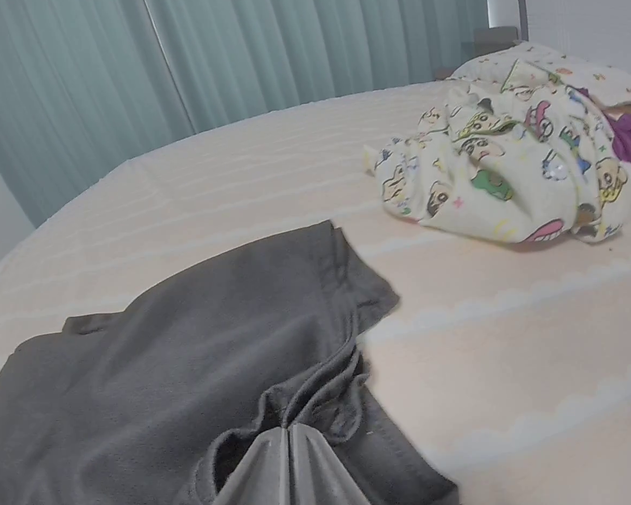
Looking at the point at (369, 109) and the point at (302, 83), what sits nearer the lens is the point at (369, 109).
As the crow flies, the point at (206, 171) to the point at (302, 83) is 1099 mm.
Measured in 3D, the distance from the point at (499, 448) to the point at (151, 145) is 1835 mm.
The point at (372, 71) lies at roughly 1330 mm from the camera.
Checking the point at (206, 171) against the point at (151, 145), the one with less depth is the point at (206, 171).
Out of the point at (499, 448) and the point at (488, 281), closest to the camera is the point at (499, 448).
